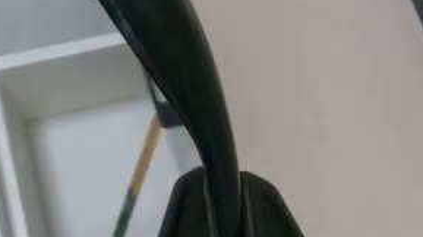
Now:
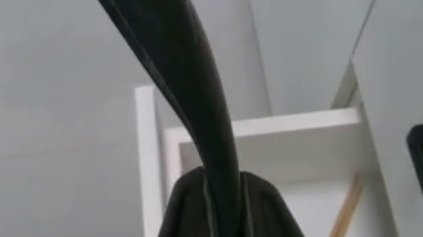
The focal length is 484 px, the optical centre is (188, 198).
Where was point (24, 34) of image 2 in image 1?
out of view
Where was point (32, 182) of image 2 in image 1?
out of view
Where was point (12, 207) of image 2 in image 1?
out of view
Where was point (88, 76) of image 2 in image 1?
out of view
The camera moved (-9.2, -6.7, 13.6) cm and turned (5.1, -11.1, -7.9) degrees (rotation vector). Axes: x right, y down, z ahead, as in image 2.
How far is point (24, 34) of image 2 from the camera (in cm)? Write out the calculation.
Same point in image 1: out of view, so can't triangulate
Depth ≈ 122.5 cm
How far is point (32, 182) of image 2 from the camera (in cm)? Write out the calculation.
Same point in image 1: out of view, so can't triangulate
Depth ≈ 107.7 cm
